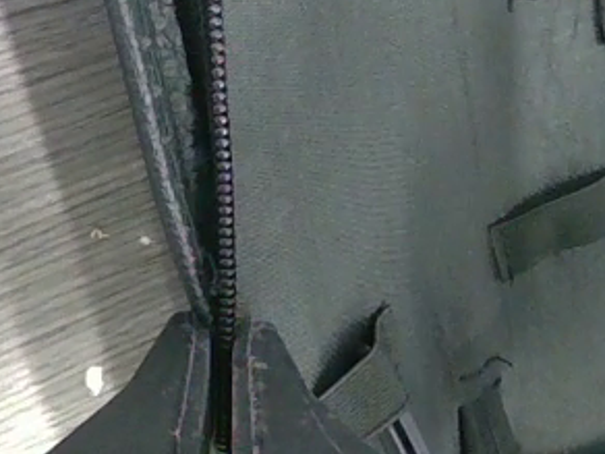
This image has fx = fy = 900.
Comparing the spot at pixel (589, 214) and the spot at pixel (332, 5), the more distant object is the spot at pixel (589, 214).
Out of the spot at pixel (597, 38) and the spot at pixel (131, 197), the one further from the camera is the spot at pixel (597, 38).
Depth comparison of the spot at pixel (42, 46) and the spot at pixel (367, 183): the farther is the spot at pixel (367, 183).
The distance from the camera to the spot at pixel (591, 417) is 25 centimetres.
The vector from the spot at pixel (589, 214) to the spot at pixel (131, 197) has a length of 12 centimetres.
